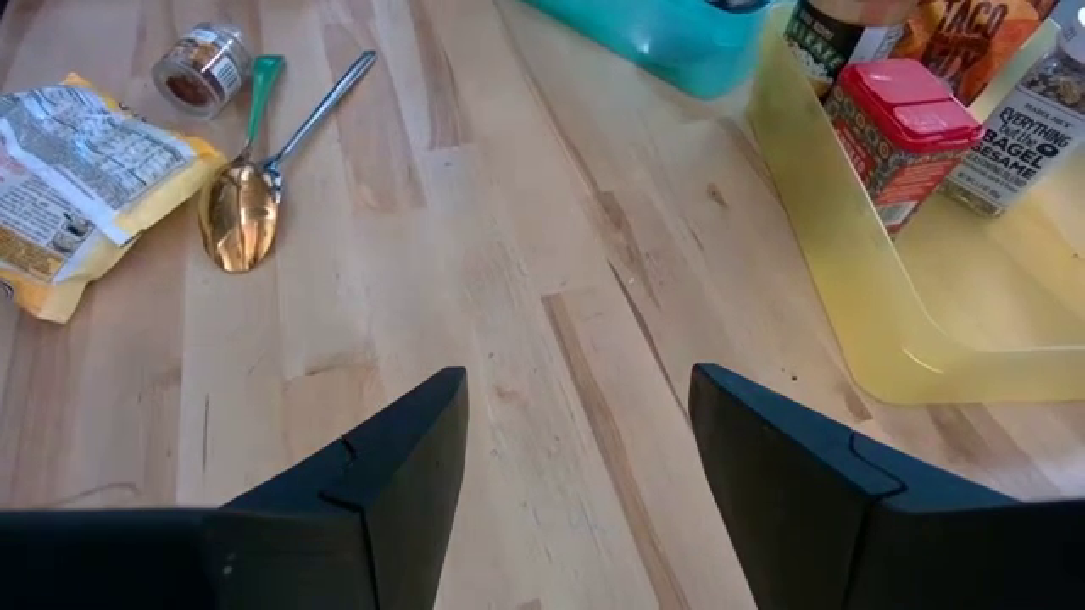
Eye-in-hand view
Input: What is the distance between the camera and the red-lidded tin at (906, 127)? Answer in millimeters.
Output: In camera coordinates, the red-lidded tin at (906, 127) has a depth of 261 mm.
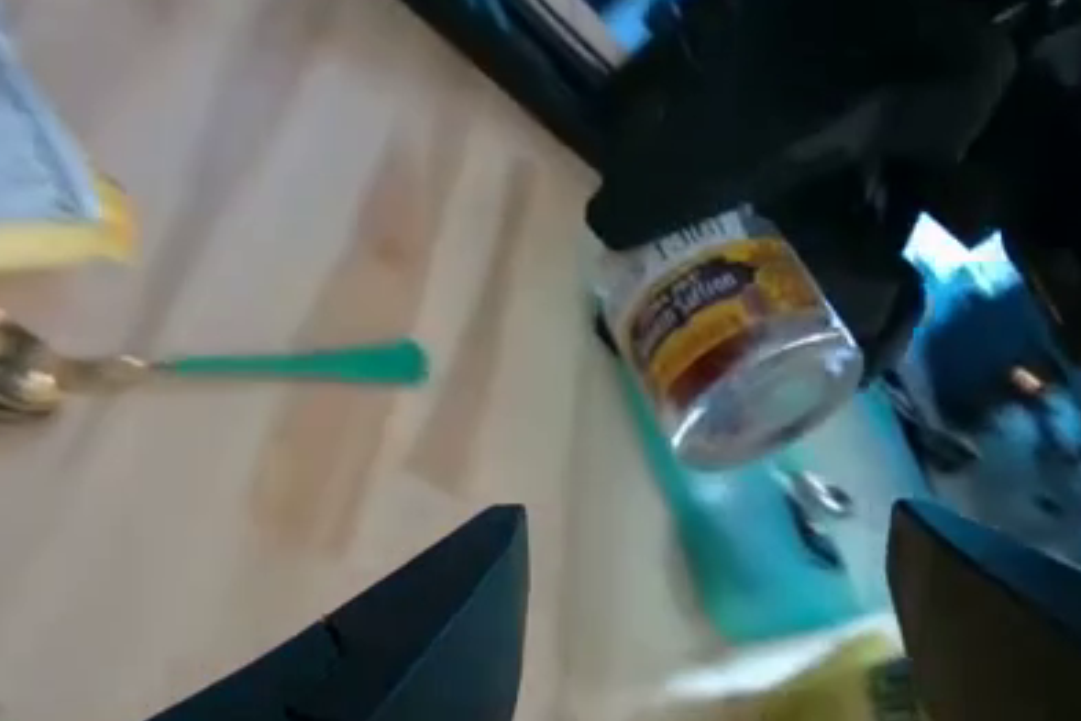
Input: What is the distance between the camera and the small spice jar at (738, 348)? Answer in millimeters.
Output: In camera coordinates, the small spice jar at (738, 348) has a depth of 166 mm.
